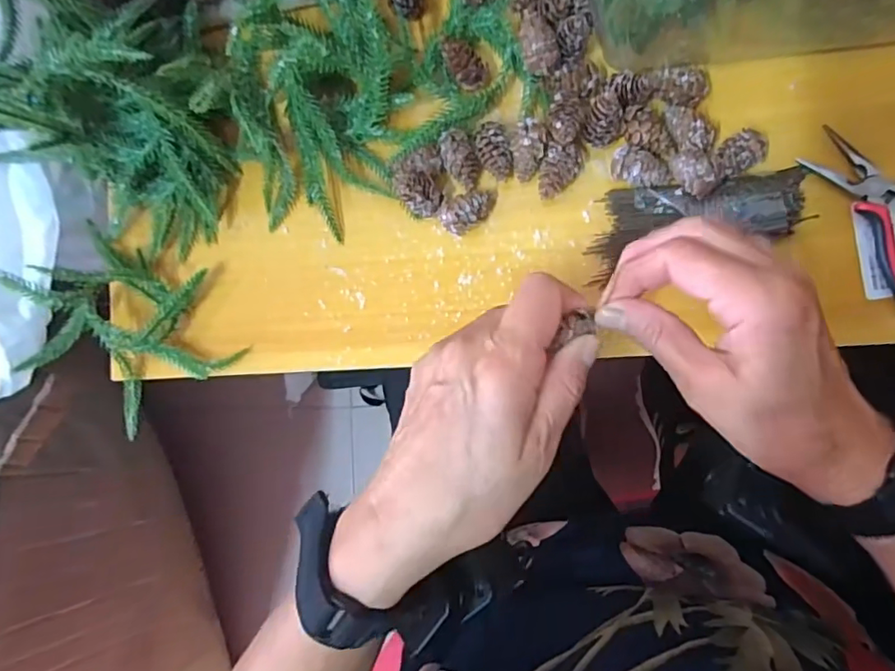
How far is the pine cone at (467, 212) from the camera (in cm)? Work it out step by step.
Opposite edges: (438, 218), (496, 195)
Physical size ≈ 4.0 cm
Size in pixels = √((496 − 438)² + (218 − 195)²) = 62 px
Focal length ≈ 550 px
Depth = focal length × physical size ÷ size in pixels = 550 × 4.0 ÷ 62 = 35.5 cm
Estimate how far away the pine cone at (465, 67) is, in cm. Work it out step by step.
Opposite edges: (447, 38), (480, 88)
Physical size ≈ 3.8 cm
Size in pixels = √((480 − 447)² + (88 − 38)²) = 60 px
Depth = focal length × physical size ÷ size in pixels = 550 × 3.8 ÷ 60 = 34.8 cm
